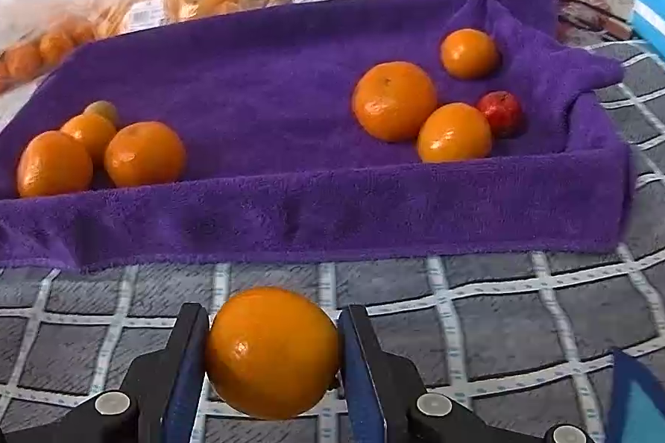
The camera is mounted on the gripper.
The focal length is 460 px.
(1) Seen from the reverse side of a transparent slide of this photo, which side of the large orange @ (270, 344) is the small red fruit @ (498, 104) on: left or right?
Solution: Left.
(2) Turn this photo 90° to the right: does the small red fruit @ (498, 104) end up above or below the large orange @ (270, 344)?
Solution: Below.
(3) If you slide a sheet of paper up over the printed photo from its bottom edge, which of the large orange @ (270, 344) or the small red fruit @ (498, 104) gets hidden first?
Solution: The large orange.
